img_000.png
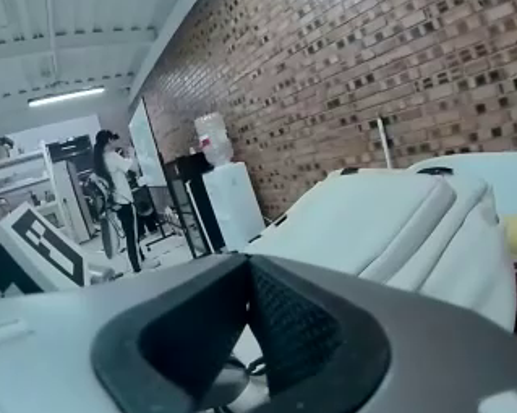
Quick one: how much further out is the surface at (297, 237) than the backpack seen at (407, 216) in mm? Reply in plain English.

By about 136 mm.

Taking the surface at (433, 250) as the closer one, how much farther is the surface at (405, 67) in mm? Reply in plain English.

Around 758 mm deeper.

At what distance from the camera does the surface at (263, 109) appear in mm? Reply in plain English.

Estimated at 1746 mm.

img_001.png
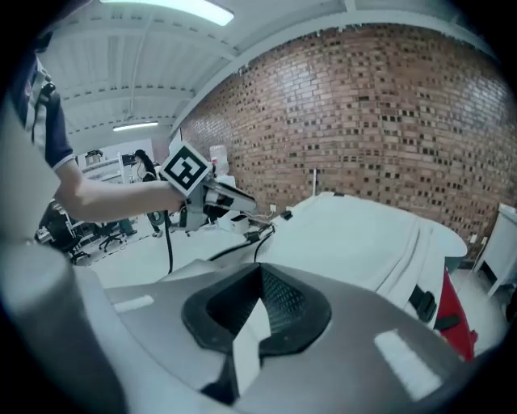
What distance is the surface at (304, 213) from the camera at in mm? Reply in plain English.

Roughly 322 mm.

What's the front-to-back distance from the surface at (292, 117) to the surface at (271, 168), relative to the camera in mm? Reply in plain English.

I'd say 380 mm.

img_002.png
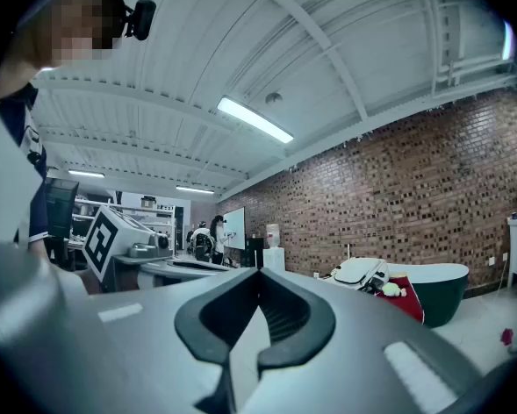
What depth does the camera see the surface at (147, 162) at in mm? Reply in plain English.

The camera is 2713 mm from the surface at (147, 162).

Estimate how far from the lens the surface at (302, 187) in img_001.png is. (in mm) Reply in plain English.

Somewhere near 1316 mm.

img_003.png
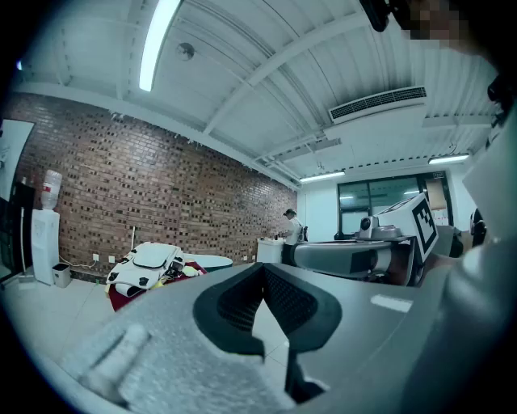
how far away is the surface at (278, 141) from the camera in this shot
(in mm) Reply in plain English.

It's 2409 mm away.

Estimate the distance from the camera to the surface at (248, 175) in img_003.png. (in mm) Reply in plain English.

Depth: 2741 mm.

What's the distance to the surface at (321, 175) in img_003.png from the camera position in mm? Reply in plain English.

The depth is 2833 mm.

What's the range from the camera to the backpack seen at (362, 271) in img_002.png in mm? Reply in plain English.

The backpack seen at (362, 271) in img_002.png sits about 650 mm away.

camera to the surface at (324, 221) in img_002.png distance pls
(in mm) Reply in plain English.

It's 1986 mm away.

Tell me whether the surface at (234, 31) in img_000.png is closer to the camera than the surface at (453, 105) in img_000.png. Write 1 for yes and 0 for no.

0

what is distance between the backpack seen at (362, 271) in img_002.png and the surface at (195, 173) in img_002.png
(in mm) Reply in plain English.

Best guess: 4109 mm.

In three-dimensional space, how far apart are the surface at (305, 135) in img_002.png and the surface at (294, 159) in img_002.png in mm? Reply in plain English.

About 518 mm.

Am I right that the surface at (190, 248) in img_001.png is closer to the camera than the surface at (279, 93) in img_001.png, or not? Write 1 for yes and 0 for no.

0

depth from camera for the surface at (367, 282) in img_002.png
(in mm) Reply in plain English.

Looks like 544 mm.

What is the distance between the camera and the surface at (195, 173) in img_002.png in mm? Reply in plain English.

About 3602 mm from the camera.

